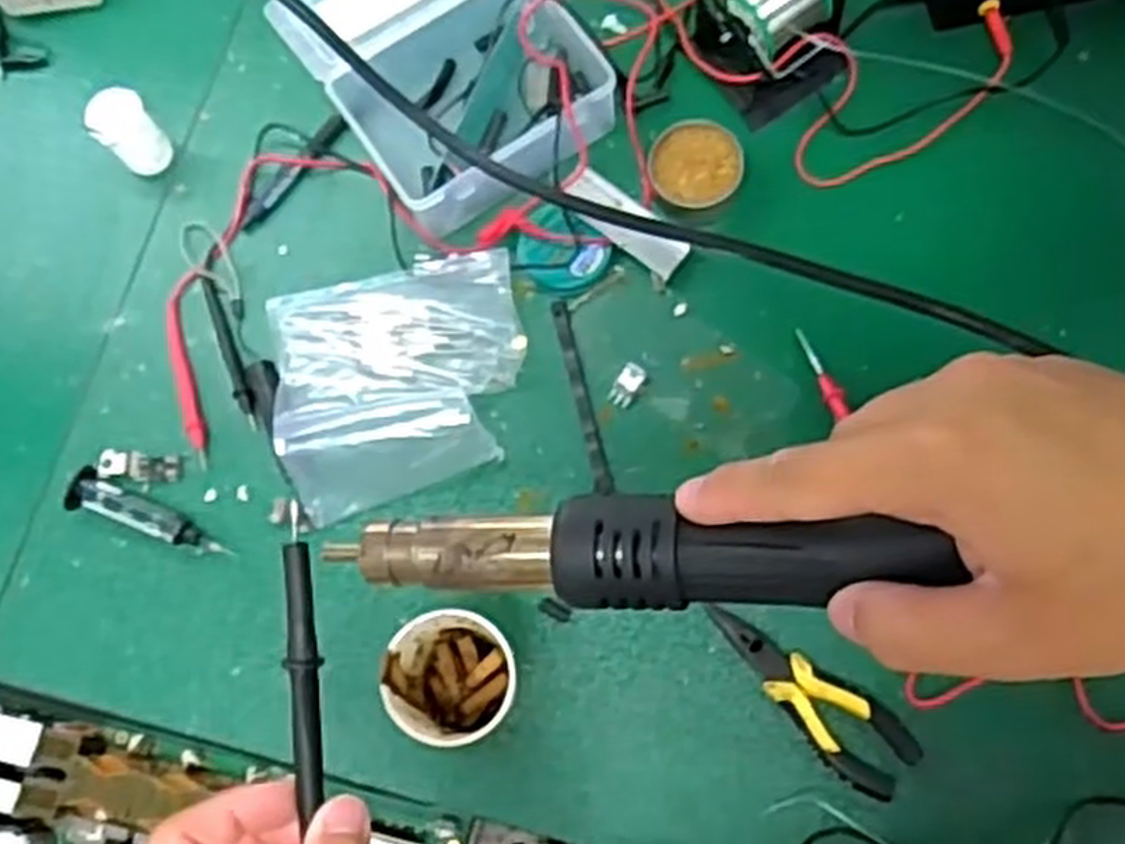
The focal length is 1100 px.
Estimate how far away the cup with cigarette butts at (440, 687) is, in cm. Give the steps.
Endpoints: (449, 608), (449, 749)
True size: about 8.3 cm
Size in pixels = 749 - 608 = 141 px
Depth = focal length * true size / size in pixels = 1100 * 8.3 / 141 = 64.8 cm
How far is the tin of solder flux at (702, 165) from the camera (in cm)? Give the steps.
Endpoints: (647, 165), (746, 165)
True size: about 6.8 cm
Size in pixels = 746 - 647 = 99 px
Depth = focal length * true size / size in pixels = 1100 * 6.8 / 99 = 75.6 cm
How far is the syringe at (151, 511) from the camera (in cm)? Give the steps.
Endpoints: (66, 491), (224, 549)
True size: about 10.9 cm
Size in pixels = sqrt((224 - 66)^2 + (549 - 491)^2) = 168 px
Depth = focal length * true size / size in pixels = 1100 * 10.9 / 168 = 71.4 cm
